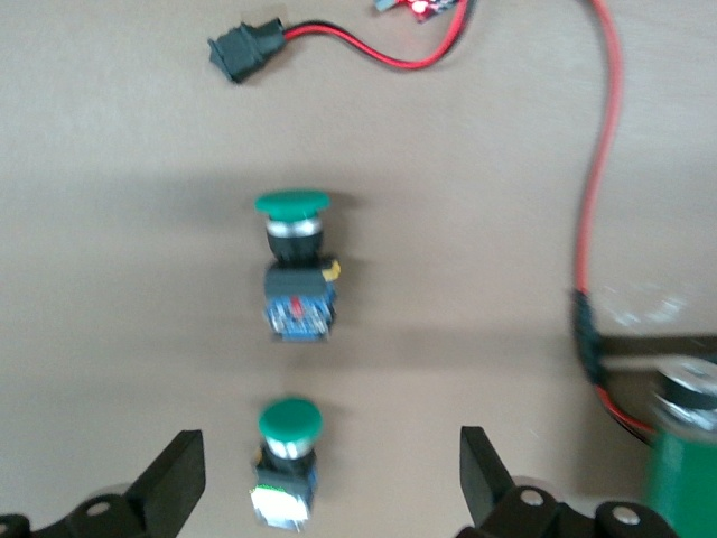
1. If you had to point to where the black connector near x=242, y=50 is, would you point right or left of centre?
Left.
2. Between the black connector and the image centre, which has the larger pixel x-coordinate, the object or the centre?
The centre.
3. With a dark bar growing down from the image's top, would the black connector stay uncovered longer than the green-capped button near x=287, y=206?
No.
